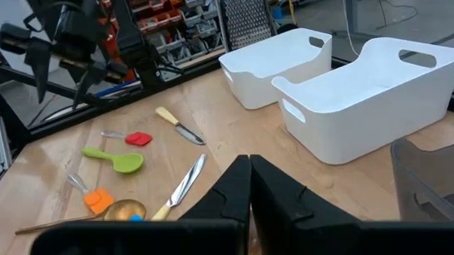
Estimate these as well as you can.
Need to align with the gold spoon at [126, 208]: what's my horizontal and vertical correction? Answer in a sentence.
Move the gripper 13.6cm to the left and 17.9cm down.
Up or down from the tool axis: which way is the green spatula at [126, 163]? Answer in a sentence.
To aim directly at the green spatula at [126, 163], the end effector must shift, in its own frame, down.
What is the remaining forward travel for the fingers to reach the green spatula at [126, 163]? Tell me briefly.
About 29.6cm along the axis.
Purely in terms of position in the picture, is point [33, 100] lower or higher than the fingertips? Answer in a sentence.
Point [33, 100] is higher in the picture.
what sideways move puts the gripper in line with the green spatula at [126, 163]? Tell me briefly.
Looks like 16.8cm to the left.
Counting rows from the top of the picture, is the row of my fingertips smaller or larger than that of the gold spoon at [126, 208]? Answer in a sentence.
The row number is smaller for the fingertips.
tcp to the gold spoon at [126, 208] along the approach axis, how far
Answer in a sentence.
The gold spoon at [126, 208] is 19.5cm ahead.
